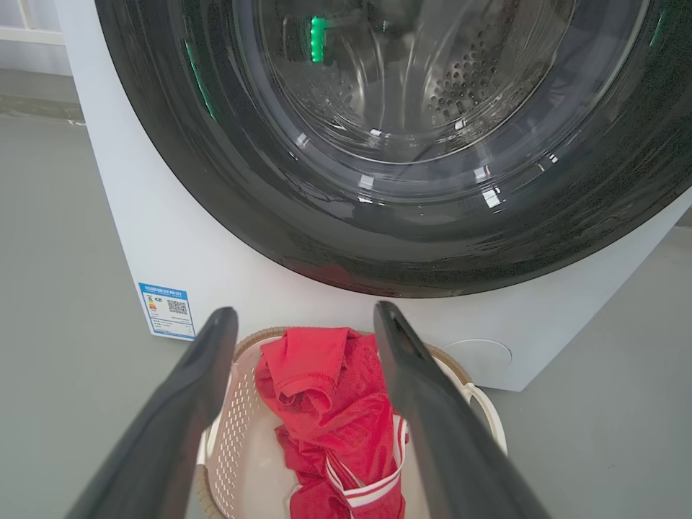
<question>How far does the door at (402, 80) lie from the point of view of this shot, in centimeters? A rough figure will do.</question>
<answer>29 centimetres</answer>
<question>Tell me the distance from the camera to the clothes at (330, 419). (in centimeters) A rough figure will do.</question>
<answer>33 centimetres</answer>
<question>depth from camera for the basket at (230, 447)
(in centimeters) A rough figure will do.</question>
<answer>37 centimetres</answer>
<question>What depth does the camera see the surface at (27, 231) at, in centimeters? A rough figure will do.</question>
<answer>62 centimetres</answer>
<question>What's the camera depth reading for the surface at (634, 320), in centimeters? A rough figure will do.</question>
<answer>73 centimetres</answer>
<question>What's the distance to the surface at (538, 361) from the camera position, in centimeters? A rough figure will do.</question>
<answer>50 centimetres</answer>
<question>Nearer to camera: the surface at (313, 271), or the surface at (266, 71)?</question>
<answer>the surface at (266, 71)</answer>
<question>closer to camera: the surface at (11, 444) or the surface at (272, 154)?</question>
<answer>the surface at (272, 154)</answer>
